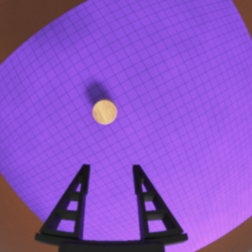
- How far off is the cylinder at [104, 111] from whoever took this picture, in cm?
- about 22.4 cm
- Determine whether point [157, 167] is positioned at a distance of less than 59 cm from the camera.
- yes
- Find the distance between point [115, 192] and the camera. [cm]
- about 29.2 cm
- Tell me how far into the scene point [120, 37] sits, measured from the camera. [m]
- about 0.223 m
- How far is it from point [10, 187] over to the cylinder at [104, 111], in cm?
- about 161.4 cm
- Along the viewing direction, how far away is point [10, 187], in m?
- about 1.184 m
